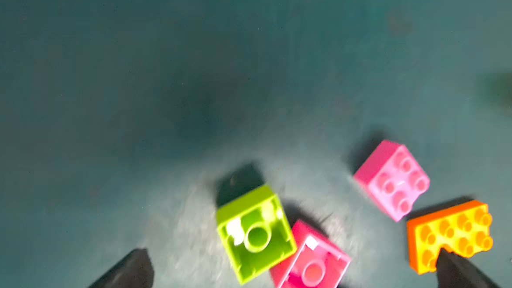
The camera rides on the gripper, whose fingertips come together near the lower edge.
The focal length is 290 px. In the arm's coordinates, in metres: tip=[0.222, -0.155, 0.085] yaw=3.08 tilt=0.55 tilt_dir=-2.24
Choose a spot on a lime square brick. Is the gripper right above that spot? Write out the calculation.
Lime square brick: at (254, 232)
Spot straight below the gripper: (260, 209)
Error right in the picture ≈ -0.003 m
Error up in the picture ≈ -0.011 m
Picture right, in the arm's axes = (cos(yaw), sin(yaw)) = (cos(3.08), sin(3.08)) = (-0.998, 0.062)
Picture up, in the arm's axes = (-sin(yaw), cos(yaw)) = (-0.062, -0.998)
Move = error right * picture right + error up * picture up = -0.003 * (-0.998, 0.062) + (-0.011) * (-0.062, -0.998) = (0.004, 0.011) m
Target = tip + move = (0.222, -0.155) + (0.004, 0.011) = (0.226, -0.144) m
Length of the move = sqrt(0.004^2 + 0.011^2) = 0.012 m
Lined up (within 0.02 m)? 0.012 < 0.02, so yes
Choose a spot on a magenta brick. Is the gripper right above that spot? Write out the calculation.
Magenta brick: at (392, 178)
Spot straight below the gripper: (260, 209)
Error right in the picture ≈ 0.077 m
Error up in the picture ≈ 0.008 m
Picture right, in the arm's axes = (cos(yaw), sin(yaw)) = (cos(3.08), sin(3.08)) = (-0.998, 0.062)
Picture up, in the arm's axes = (-sin(yaw), cos(yaw)) = (-0.062, -0.998)
Move = error right * picture right + error up * picture up = 0.077 * (-0.998, 0.062) + 0.008 * (-0.062, -0.998) = (-0.077, -0.003) m
Target = tip + move = (0.222, -0.155) + (-0.077, -0.003) = (0.145, -0.158) m
Length of the move = sqrt((-0.077)^2 + (-0.003)^2) = 0.077 m
Lined up (within 0.02 m)? 0.077 >= 0.02, so no
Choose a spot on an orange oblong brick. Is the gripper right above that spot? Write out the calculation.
Orange oblong brick: at (453, 229)
Spot straight below the gripper: (260, 209)
Error right in the picture ≈ 0.129 m
Error up in the picture ≈ -0.030 m
Picture right, in the arm's axes = (cos(yaw), sin(yaw)) = (cos(3.08), sin(3.08)) = (-0.998, 0.062)
Picture up, in the arm's axes = (-sin(yaw), cos(yaw)) = (-0.062, -0.998)
Move = error right * picture right + error up * picture up = 0.129 * (-0.998, 0.062) + (-0.030) * (-0.062, -0.998) = (-0.127, 0.038) m
Target = tip + move = (0.222, -0.155) + (-0.127, 0.038) = (0.095, -0.117) m
Length of the move = sqrt((-0.127)^2 + 0.038^2) = 0.133 m
Lined up (within 0.02 m)? 0.133 >= 0.02, so no
